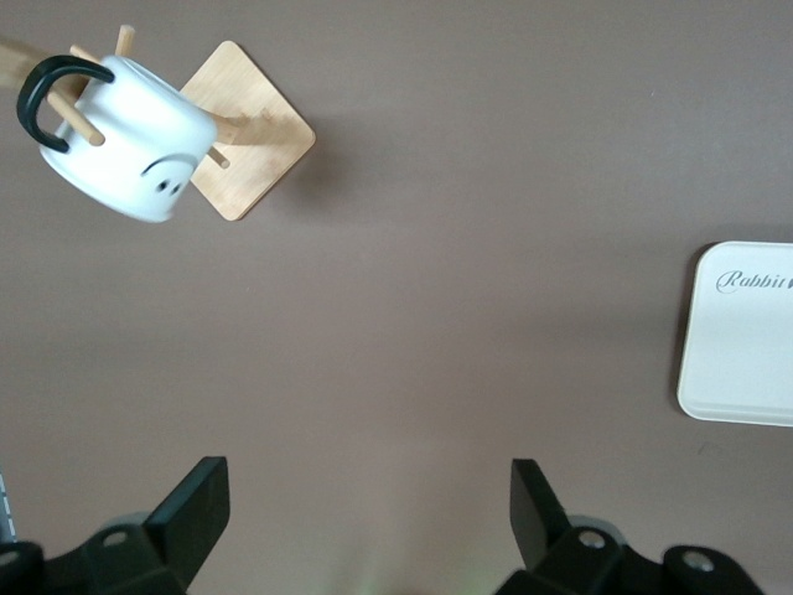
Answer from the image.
Question: I'm teleoperating. How do I nudge the gripper in its own frame to get to the cup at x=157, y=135 (inches)? Tell me briefly.
Answer: It's 6.1 in left, 6.3 in up and 6.8 in forward.

